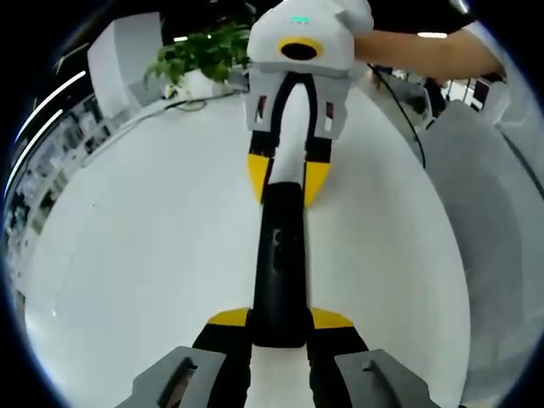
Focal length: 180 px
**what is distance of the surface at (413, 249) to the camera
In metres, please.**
0.152 metres.

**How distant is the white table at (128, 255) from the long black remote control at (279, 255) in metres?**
0.182 metres.

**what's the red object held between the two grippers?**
It's black, not red; a long, slim object.

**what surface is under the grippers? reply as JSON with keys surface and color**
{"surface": "table", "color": "white"}

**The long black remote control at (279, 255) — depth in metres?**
0.135 metres.

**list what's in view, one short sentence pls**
Two grippers with yellow-tipped fingers, a long black object between them, a white table, a leafy green plant and someone's arm.

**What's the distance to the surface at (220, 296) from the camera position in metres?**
0.134 metres.

